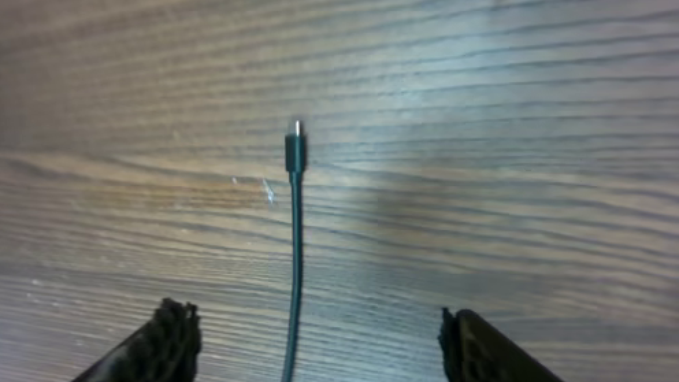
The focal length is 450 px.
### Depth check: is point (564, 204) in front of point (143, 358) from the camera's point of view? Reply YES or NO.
NO

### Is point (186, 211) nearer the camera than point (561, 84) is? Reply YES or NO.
NO

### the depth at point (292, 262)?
24.9 cm

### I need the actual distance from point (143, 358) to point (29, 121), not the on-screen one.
27.0 cm

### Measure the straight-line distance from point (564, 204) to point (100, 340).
28.0 cm

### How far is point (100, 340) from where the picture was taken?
27.9 cm

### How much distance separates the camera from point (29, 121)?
27.2 cm

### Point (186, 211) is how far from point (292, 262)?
6.9 cm

